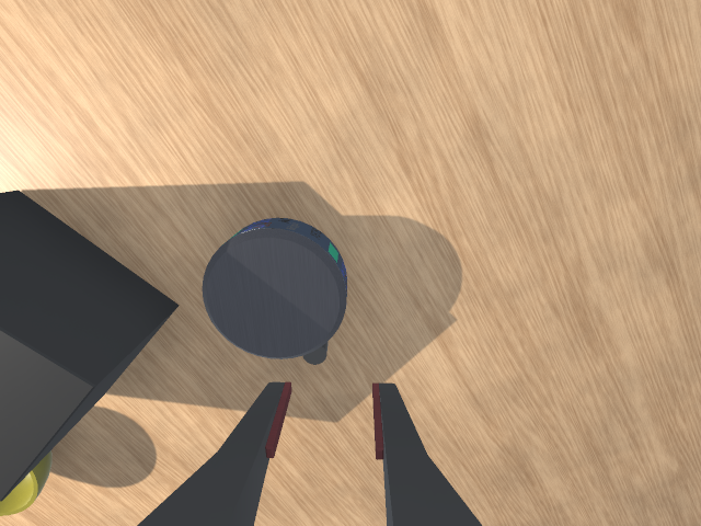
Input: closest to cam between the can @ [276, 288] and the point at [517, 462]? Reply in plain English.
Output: The can @ [276, 288] sits closer.
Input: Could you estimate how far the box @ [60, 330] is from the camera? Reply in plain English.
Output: Its depth is about 16.6 cm.
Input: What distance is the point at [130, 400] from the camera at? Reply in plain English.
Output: About 26.6 cm.
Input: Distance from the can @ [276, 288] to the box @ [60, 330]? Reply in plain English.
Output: About 10.5 cm.
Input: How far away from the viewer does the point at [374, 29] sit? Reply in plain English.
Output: It's 18.2 cm away.
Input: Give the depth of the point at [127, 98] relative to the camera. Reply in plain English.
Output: Its depth is about 19.3 cm.
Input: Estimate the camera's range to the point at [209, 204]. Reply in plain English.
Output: Depth: 21.4 cm.
